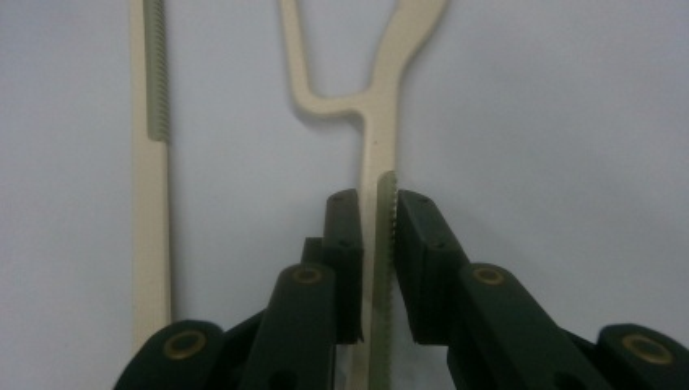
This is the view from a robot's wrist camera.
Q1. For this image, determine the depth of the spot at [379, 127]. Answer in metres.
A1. 0.122

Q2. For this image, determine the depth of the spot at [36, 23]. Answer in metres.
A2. 0.138

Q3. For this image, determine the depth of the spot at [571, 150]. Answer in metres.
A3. 0.123

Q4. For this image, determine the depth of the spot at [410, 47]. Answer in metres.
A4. 0.130

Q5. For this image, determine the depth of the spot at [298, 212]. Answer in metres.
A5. 0.120

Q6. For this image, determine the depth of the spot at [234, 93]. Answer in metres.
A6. 0.130

